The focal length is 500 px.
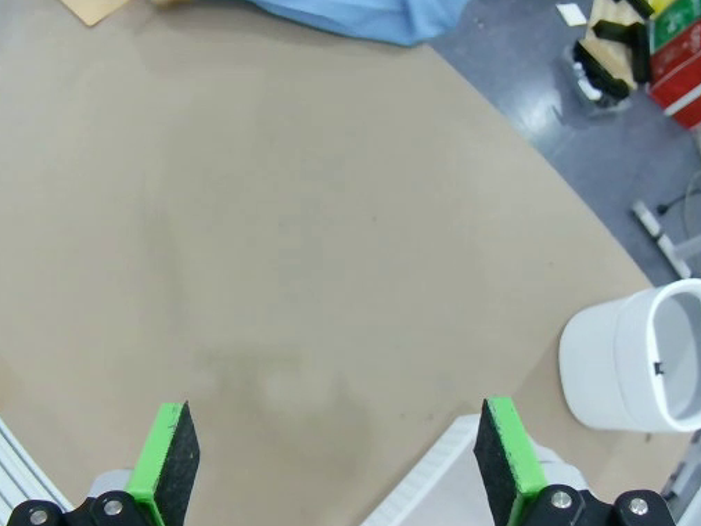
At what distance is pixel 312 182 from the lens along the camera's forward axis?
47.6 centimetres

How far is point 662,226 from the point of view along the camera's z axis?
1.706 m

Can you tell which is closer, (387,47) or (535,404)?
(535,404)

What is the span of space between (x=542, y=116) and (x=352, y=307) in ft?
4.974

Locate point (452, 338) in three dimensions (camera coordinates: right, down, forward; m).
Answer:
(0.097, 0.072, 0.469)

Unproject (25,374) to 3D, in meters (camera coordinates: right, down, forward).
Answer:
(-0.292, 0.099, 0.379)

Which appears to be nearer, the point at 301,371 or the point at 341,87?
the point at 301,371

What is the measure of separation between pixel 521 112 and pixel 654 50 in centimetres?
87.4

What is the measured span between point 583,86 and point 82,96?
1.707 meters

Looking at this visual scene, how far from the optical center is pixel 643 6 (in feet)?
6.273

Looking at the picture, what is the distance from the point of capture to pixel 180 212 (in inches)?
17.45

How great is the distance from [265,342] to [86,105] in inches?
11.86

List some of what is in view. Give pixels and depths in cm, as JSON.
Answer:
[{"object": "table", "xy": [248, 233], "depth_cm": 45.2}]

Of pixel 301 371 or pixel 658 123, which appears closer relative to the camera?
pixel 301 371

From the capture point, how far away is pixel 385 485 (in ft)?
1.392

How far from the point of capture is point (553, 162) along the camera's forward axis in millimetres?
1641

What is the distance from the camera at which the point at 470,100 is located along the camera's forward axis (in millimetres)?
540

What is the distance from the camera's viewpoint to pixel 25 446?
14.32 inches
